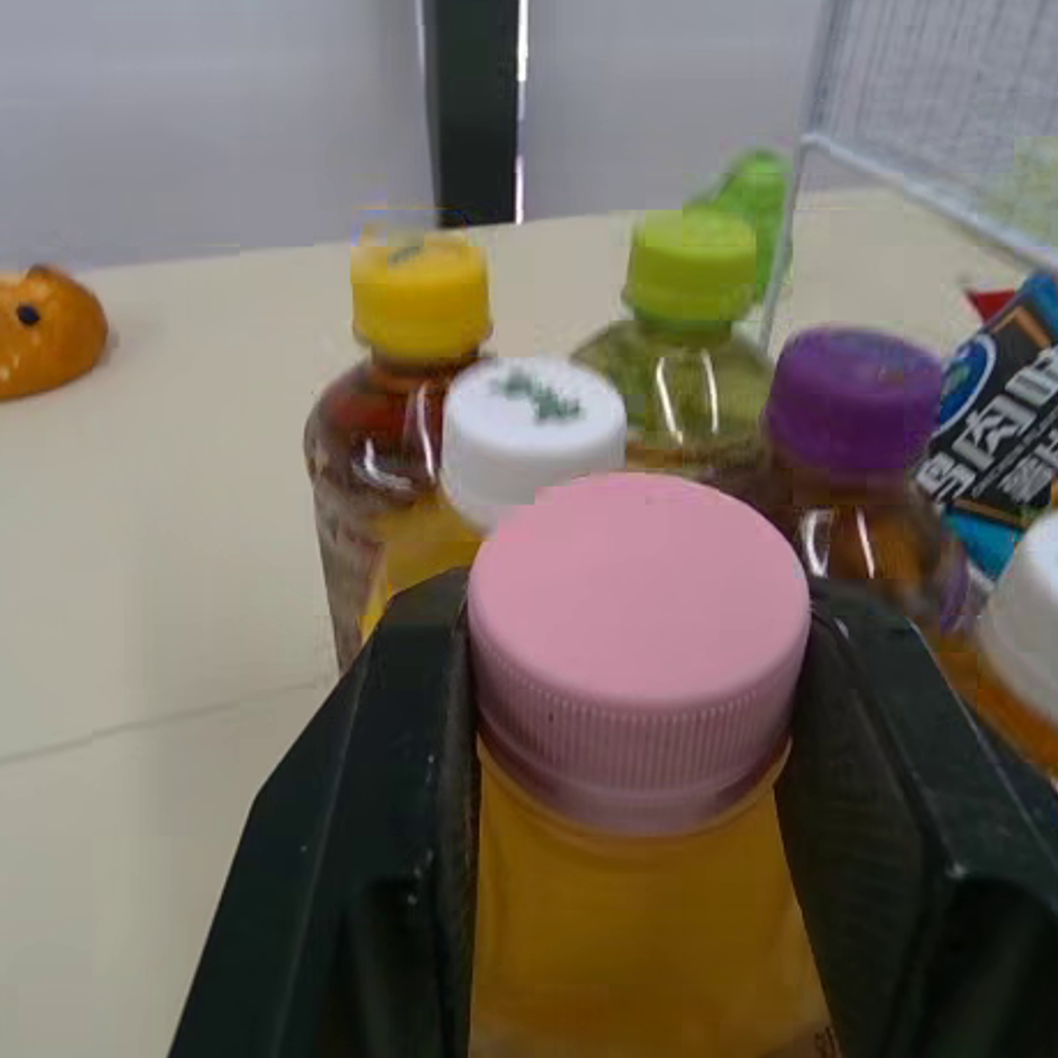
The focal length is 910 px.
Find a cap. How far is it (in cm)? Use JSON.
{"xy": [639, 614], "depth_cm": 8.1}
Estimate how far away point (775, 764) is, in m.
0.083
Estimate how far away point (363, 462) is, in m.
0.201
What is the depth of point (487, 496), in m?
0.146
